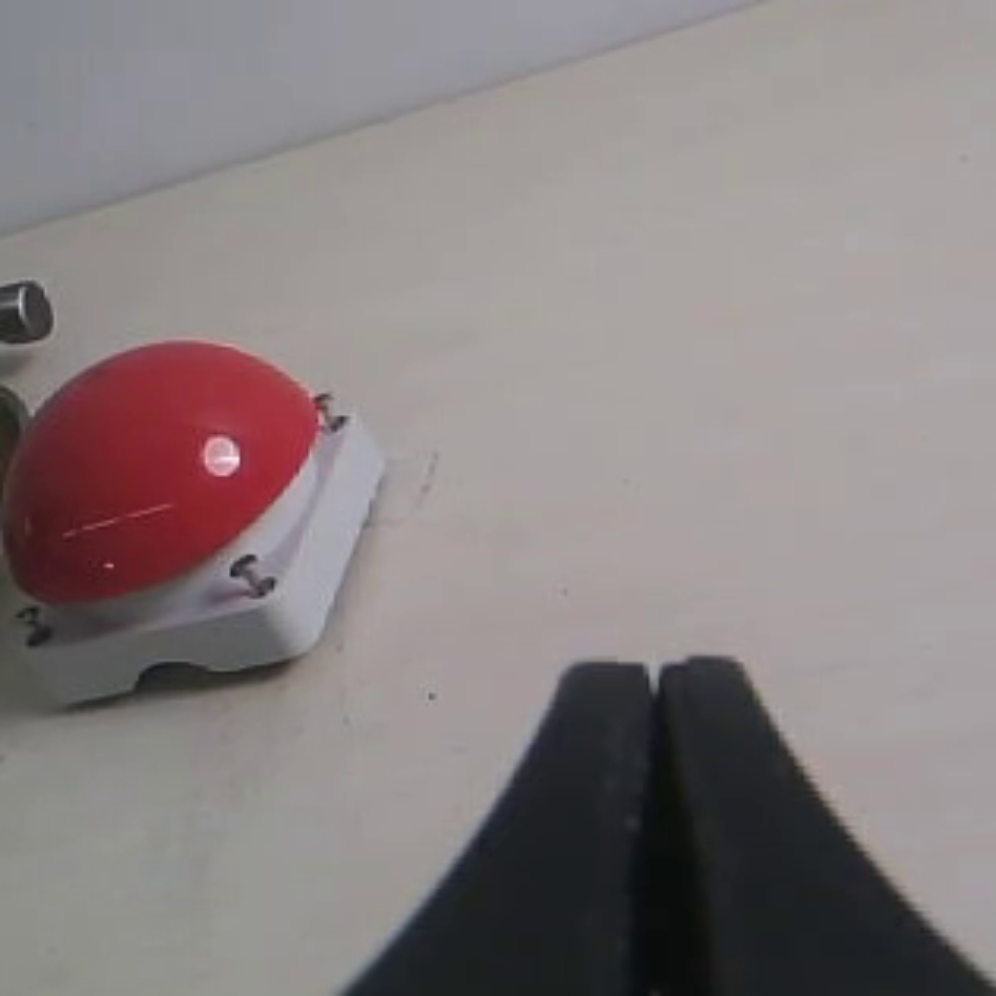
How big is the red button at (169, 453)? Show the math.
Real span ≈ 8.9 cm
Endpoints: (5, 536), (301, 388)
Span in pixels = √((301 - 5)² + (536 - 388)²) = 331 px
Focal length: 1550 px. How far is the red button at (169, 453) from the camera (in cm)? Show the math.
Distance from the camera = focal length × real span / span in pixels = 1550 × 8.9 / 331 = 41.7 cm
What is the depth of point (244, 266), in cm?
64.9
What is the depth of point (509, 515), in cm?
45.0
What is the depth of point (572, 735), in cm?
10.1
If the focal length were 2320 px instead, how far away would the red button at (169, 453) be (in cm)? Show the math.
Distance from the camera = focal length × real span / span in pixels = 2320 × 8.9 / 331 = 62.4 cm
